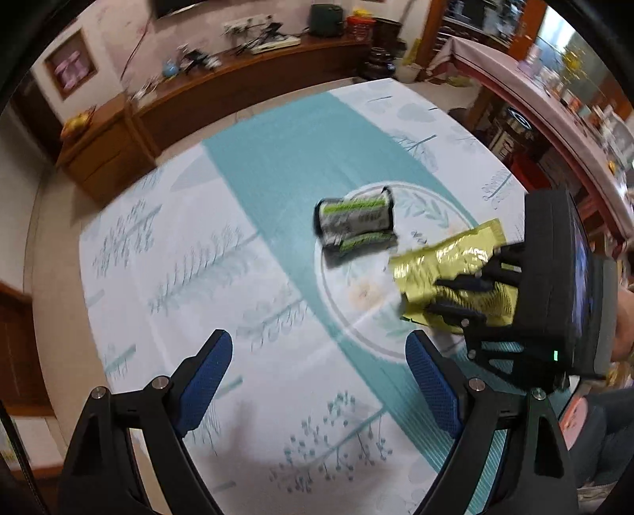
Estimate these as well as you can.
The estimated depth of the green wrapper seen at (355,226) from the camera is 8.8 inches.
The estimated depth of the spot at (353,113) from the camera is 12.5 inches.
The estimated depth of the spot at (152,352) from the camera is 7.6 inches.
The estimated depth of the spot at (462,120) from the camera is 38.8 inches.
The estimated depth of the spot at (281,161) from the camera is 10.8 inches.
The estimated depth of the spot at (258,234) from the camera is 9.4 inches.
